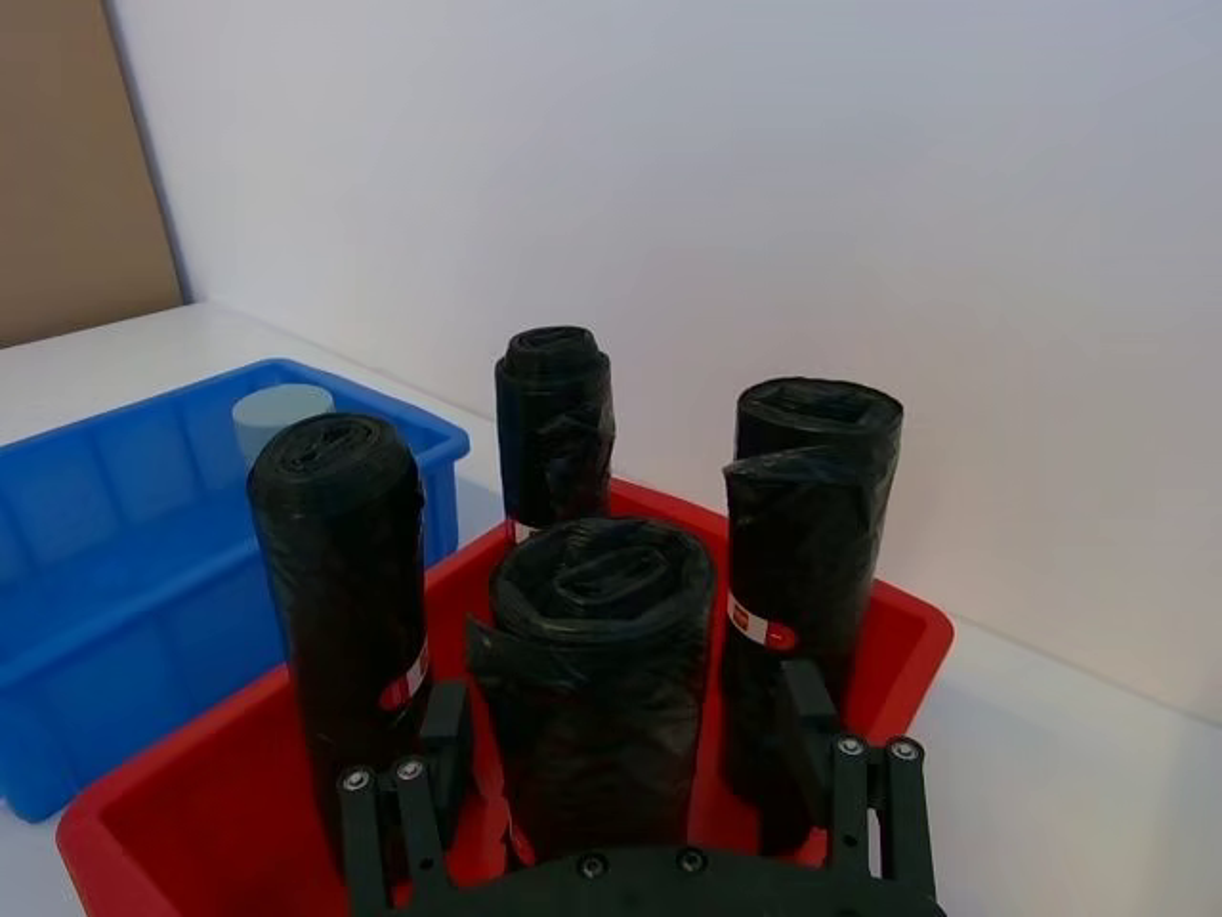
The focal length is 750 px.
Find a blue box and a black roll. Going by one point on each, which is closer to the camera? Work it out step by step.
Blue box: at (138, 616), depth ≈ 27.5 cm
Black roll: at (587, 667), depth ≈ 13.8 cm
Comparison: 13.8 < 27.5
Closer: black roll
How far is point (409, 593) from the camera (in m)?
0.202
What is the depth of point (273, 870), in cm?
25.4
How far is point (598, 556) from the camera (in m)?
0.157
